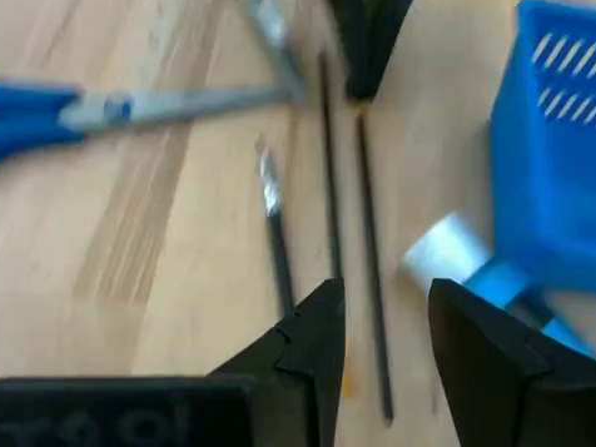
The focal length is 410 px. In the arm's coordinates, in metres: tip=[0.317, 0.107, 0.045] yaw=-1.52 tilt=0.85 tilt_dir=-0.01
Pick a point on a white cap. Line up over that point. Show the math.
White cap: pixel (456, 262)
Where the gripper would land: (365, 333)
Gap right in the image ≈ 0.027 m
Gap up in the image ≈ 0.017 m
Image right, in the arm's axes = (cos(yaw), sin(yaw)) = (cos(-1.52), sin(-1.52)) = (0.051, -0.999)
Image up, in the arm's axes = (-sin(yaw), cos(yaw)) = (0.999, 0.051)
Move = gap right * image right + gap up * image up = 0.027 * (0.051, -0.999) + 0.017 * (0.999, 0.051) = (0.018, -0.026) m
New position = tip + move = (0.317, 0.107) + (0.018, -0.026) = (0.335, 0.081) m
Length of the move = sqrt(0.018^2 + (-0.026)^2) = 0.032 m
Lined up already (within 0.02 m)? 0.032 >= 0.02, so no
